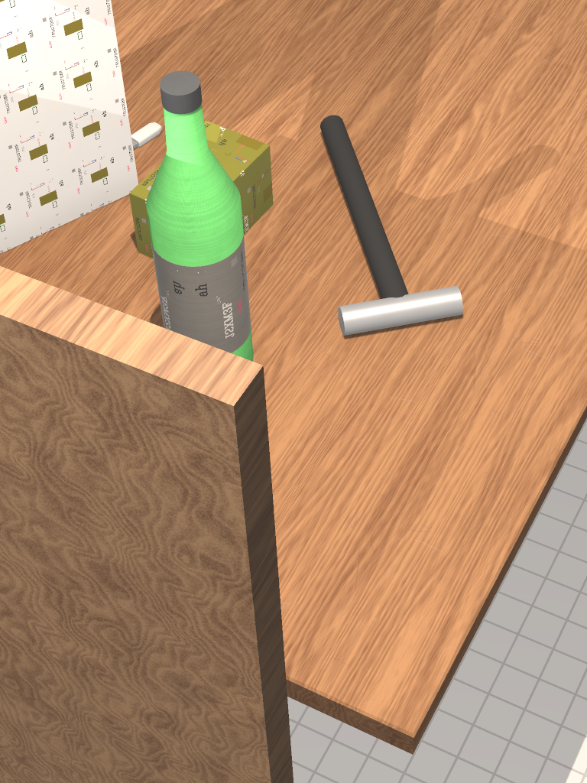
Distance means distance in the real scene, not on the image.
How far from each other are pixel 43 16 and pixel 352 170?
1.117ft

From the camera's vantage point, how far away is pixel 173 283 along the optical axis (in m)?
1.158

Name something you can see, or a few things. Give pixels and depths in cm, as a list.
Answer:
- hammer (379,252): 132.0 cm
- plug (145,134): 147.1 cm

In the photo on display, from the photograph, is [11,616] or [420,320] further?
[420,320]

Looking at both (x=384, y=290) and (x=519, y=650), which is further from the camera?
(x=519, y=650)

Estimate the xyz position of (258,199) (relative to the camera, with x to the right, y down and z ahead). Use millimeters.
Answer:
(-34, -186, 1375)

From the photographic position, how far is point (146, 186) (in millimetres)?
1315

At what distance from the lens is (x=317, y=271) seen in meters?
1.342

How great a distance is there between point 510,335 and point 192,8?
2.018ft

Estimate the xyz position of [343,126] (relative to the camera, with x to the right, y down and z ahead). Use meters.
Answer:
(0.051, -0.271, 1.449)

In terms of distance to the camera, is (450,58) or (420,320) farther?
(450,58)

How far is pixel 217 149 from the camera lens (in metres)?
1.347

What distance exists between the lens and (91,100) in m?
1.320

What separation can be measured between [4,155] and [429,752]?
0.971 meters

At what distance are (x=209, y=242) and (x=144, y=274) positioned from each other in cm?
24.1

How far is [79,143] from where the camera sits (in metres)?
1.343

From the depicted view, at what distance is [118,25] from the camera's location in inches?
63.69

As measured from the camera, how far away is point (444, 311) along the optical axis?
50.40 inches
